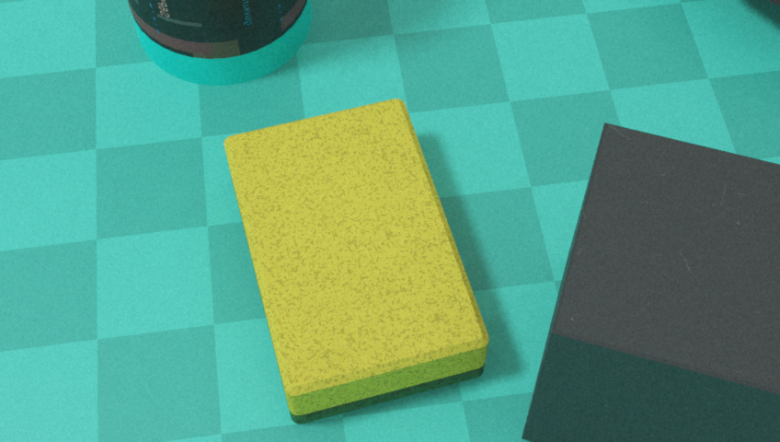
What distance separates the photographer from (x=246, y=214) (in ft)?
1.116

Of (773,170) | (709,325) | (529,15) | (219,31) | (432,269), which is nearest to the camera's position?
(709,325)

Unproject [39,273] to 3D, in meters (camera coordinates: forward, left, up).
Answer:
(0.357, 0.113, -0.017)

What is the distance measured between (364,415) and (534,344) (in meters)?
0.057

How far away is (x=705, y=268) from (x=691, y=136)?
4.76 inches

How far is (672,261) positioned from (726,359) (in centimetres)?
2.8

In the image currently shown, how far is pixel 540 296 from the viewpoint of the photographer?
353 mm

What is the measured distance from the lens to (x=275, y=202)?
0.342 m

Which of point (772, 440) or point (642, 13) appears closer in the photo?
point (772, 440)

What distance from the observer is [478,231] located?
0.365 meters

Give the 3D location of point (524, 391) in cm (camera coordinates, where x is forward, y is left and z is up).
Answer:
(33.6, -4.1, -5.2)

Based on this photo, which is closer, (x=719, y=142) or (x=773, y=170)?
(x=773, y=170)

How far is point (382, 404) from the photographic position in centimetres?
33.4

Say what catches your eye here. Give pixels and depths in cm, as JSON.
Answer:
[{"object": "sponge", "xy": [354, 261], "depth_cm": 33.1}]

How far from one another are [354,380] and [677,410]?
89mm

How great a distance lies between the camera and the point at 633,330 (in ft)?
0.870

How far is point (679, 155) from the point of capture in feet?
0.956

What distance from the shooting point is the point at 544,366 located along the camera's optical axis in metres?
0.282
